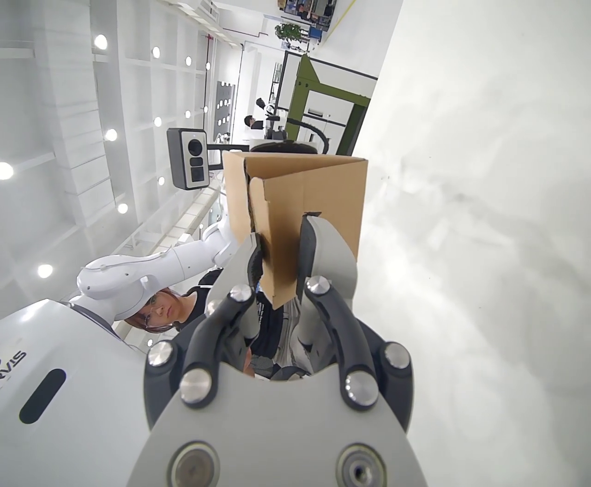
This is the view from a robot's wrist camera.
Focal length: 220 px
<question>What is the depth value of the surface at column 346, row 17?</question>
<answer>about 3.25 metres</answer>
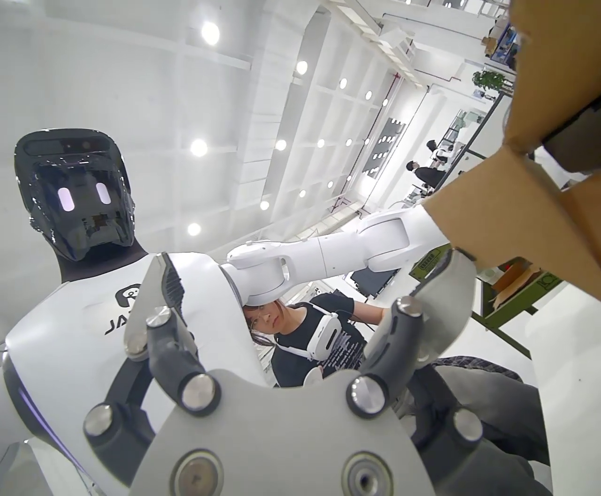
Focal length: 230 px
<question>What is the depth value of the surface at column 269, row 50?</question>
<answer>about 3.81 metres</answer>
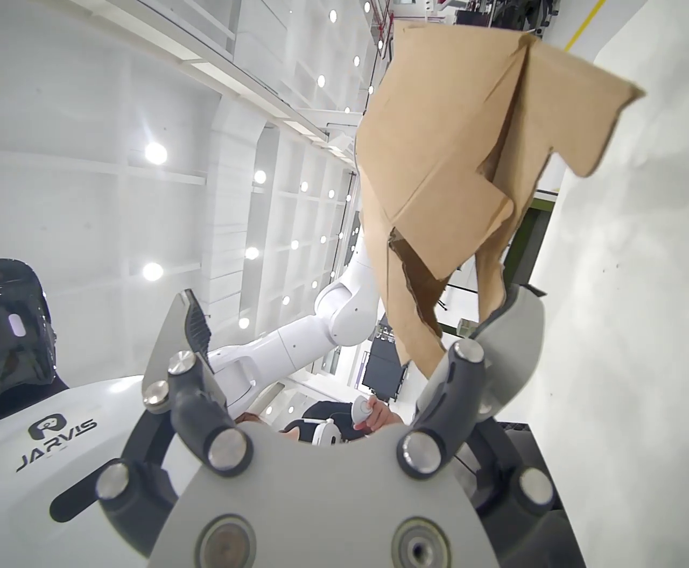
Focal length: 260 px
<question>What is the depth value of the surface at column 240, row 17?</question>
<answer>about 3.77 metres</answer>
